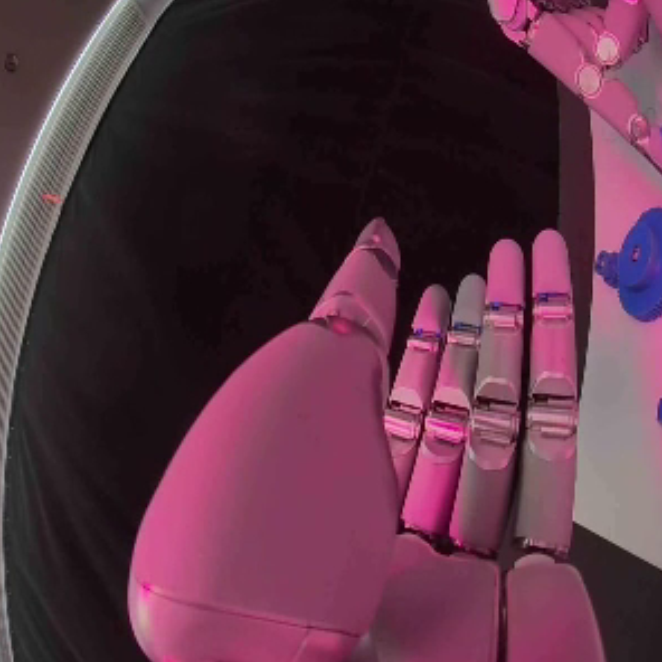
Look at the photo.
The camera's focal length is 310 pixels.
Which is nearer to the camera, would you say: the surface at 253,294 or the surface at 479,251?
That's the surface at 479,251.

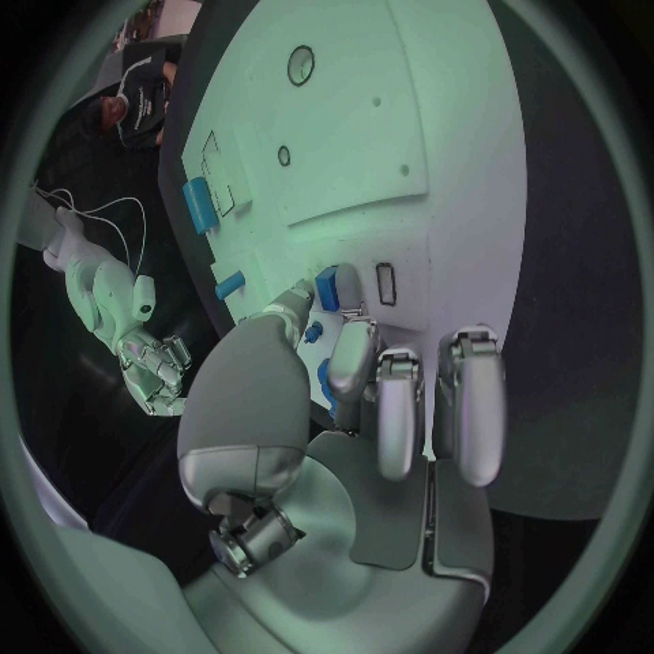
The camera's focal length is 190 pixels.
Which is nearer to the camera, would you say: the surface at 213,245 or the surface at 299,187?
That's the surface at 299,187.

